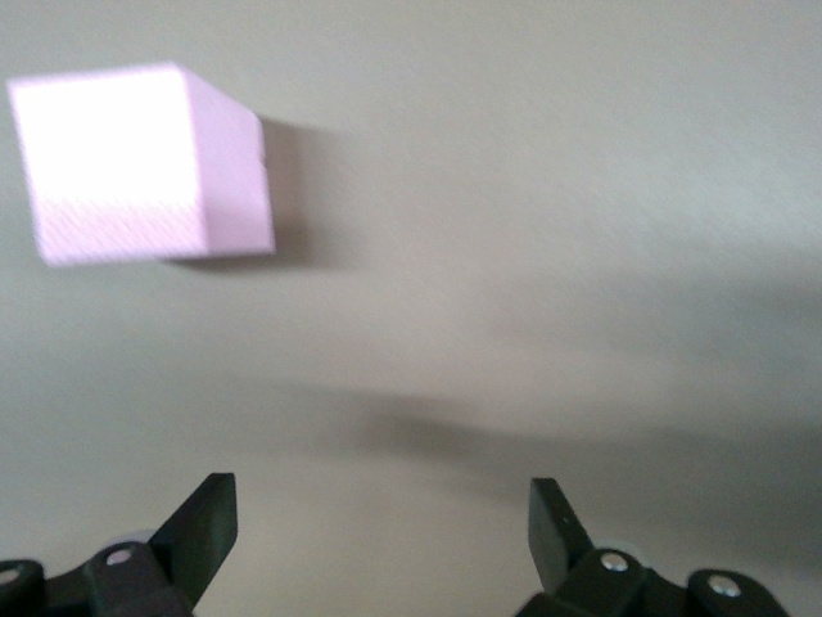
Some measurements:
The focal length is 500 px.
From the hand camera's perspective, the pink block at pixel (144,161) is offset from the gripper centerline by 11.2 cm up.
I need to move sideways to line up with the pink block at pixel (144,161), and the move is 7.9 cm to the left.
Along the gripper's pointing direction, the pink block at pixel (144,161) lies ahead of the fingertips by 0.9 cm.
